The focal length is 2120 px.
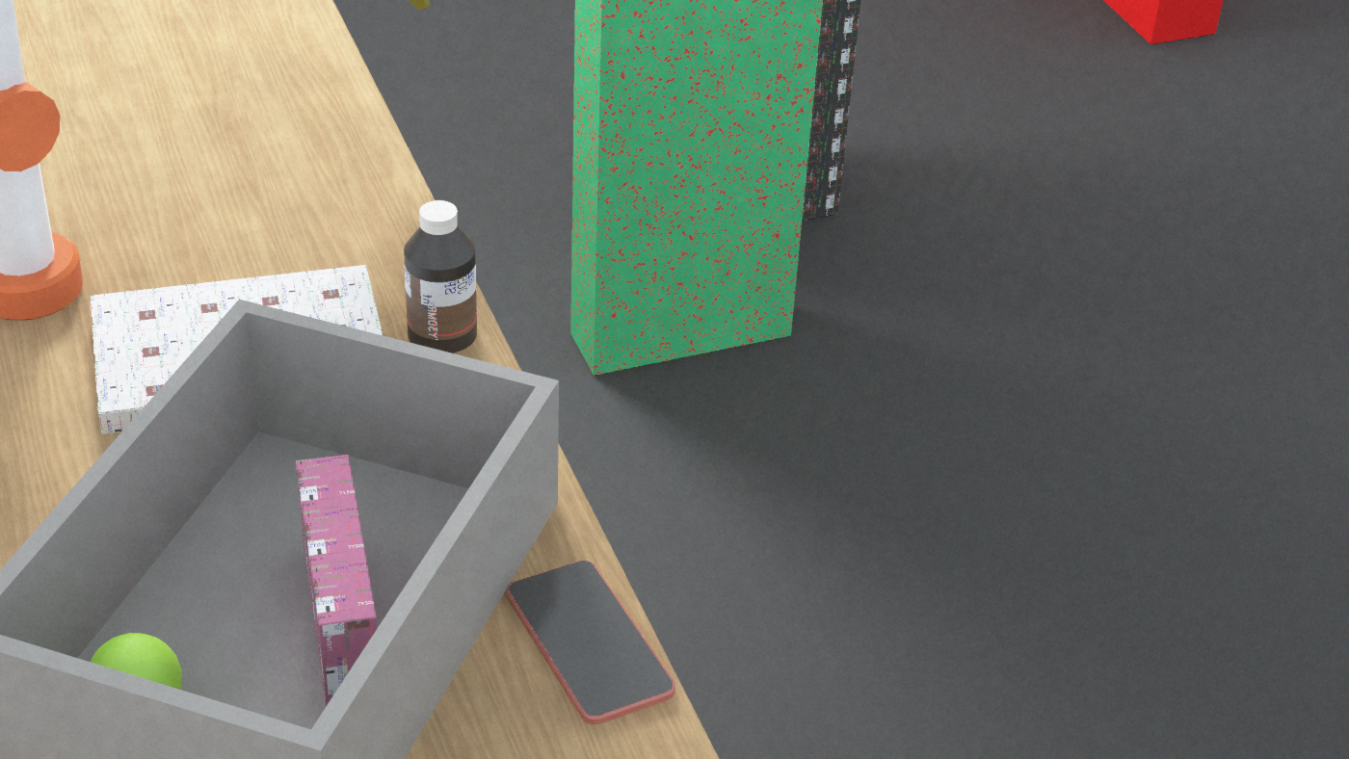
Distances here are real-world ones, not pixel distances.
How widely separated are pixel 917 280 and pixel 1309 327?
0.572 m

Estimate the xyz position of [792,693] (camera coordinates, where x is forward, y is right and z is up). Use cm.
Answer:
(248.2, 13.8, -36.7)

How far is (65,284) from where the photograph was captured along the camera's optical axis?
5.796ft

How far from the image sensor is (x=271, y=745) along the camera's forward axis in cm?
127.2

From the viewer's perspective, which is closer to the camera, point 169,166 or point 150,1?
point 169,166

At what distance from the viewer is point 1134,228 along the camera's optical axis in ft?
10.729

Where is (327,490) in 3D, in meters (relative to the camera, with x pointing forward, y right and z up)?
(1.480, -0.242, -0.078)

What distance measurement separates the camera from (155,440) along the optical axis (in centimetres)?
150.1

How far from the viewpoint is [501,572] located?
152.1cm

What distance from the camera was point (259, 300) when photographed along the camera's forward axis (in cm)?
176.7

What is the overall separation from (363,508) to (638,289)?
1.295 meters

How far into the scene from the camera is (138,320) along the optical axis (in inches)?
68.45

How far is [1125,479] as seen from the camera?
2.807 metres

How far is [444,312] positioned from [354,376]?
0.509 feet

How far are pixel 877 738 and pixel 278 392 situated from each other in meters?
1.046

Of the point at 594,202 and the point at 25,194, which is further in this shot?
the point at 594,202

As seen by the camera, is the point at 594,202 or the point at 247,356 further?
the point at 594,202
